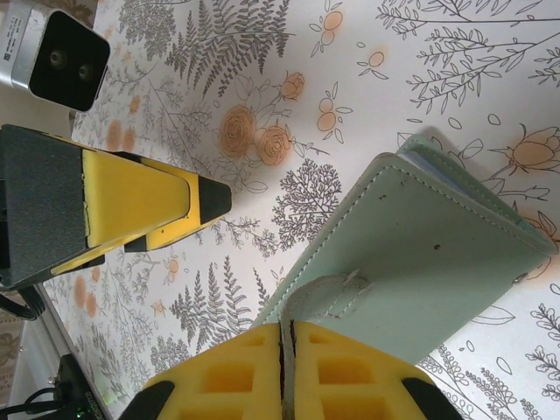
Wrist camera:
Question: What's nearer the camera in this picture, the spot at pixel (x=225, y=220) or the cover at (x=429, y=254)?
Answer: the cover at (x=429, y=254)

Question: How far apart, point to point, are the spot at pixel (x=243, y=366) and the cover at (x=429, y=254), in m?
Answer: 0.071 meters

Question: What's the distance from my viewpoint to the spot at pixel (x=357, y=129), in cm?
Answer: 18.8 centimeters

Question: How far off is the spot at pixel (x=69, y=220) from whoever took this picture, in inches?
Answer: 4.8 inches

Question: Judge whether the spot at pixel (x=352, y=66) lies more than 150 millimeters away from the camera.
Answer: yes

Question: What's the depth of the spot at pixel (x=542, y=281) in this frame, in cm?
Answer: 13.1 centimeters

